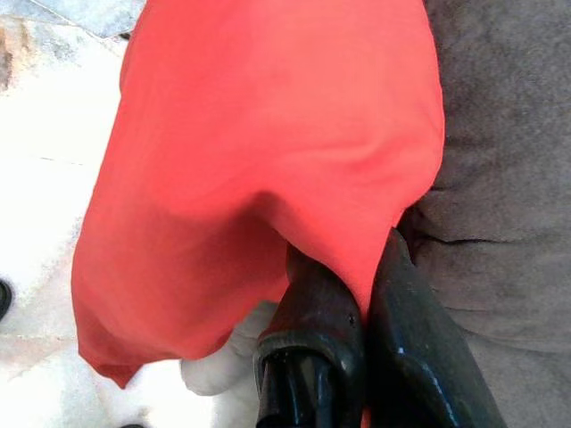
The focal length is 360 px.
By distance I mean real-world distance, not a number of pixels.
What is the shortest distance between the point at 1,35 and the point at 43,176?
0.854 feet

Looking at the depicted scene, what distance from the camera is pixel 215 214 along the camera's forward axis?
0.082 m

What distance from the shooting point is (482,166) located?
124 millimetres

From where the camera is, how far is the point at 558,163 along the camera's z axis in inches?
4.73

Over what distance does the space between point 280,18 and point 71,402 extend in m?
0.597

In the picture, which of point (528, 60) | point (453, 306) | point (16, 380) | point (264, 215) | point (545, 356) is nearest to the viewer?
point (264, 215)

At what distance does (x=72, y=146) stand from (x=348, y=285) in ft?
2.113

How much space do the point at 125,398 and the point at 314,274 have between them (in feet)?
1.888

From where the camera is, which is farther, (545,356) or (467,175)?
(545,356)

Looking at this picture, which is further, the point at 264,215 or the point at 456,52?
the point at 456,52

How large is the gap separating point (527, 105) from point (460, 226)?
0.151 ft

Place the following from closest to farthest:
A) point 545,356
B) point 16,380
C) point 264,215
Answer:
point 264,215, point 545,356, point 16,380

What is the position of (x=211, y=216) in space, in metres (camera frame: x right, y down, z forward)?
(-0.017, 0.001, 0.084)

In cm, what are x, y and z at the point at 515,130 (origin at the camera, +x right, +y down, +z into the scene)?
(7.7, -2.7, 12.1)

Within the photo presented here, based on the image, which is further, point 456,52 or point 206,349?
point 206,349

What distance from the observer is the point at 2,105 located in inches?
22.34

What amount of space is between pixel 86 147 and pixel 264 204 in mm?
620

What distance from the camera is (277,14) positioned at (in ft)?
0.280

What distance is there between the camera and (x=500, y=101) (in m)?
0.121

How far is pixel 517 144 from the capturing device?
0.121m

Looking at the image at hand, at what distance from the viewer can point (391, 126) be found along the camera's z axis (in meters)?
0.082

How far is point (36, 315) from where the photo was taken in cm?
51.3

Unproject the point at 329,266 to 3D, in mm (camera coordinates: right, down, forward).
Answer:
(8, 10, 63)
